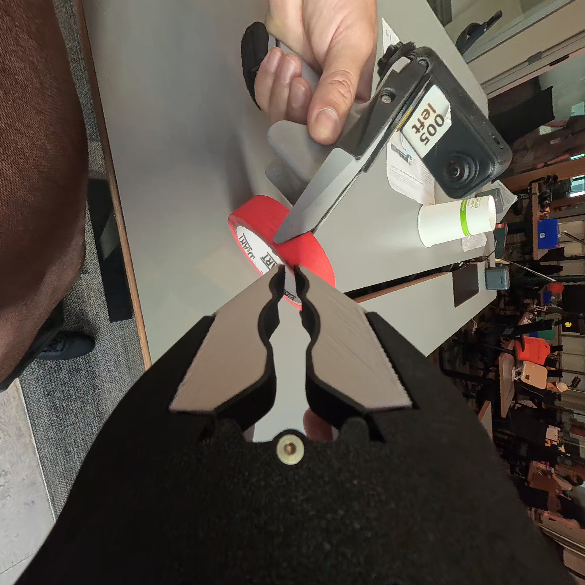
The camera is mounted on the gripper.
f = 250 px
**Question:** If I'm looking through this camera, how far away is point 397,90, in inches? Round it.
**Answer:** 5 in

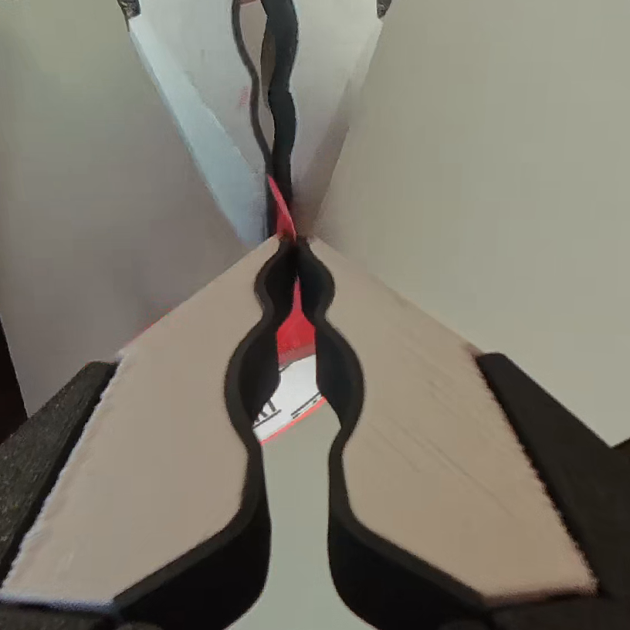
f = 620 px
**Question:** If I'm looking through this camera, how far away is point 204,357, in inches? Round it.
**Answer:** 4 in

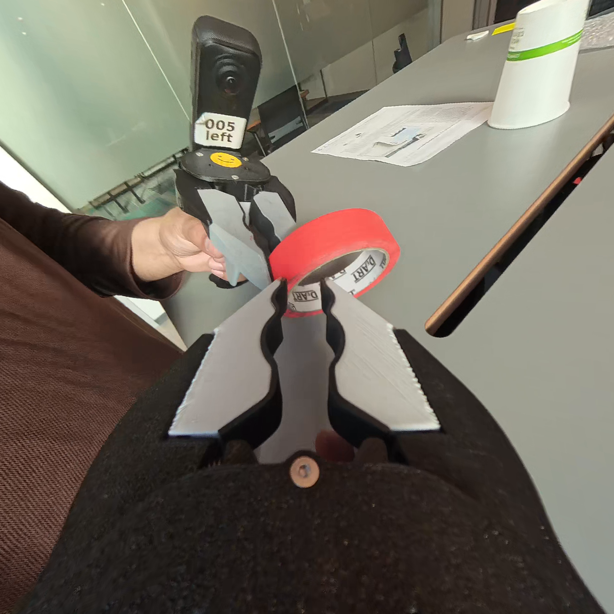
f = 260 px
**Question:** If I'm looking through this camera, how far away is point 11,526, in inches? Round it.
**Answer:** 5 in

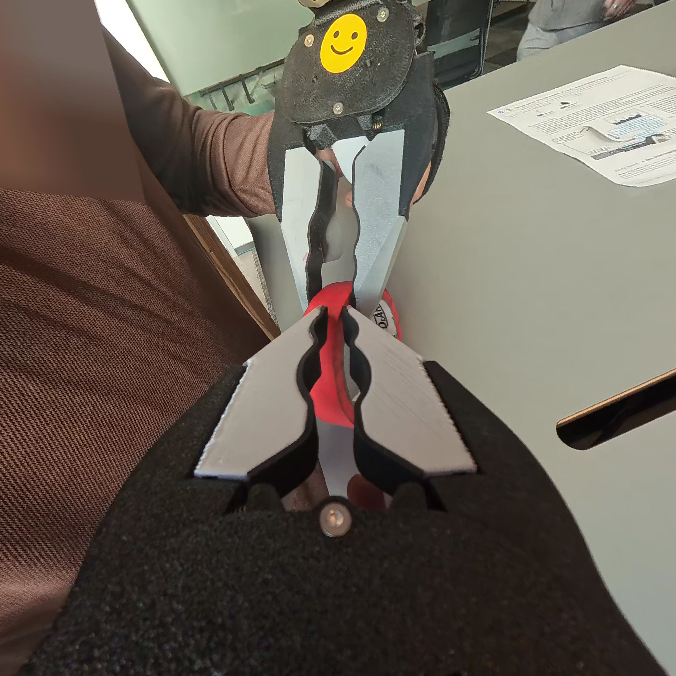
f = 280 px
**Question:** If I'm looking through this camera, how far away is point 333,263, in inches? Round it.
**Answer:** 13 in

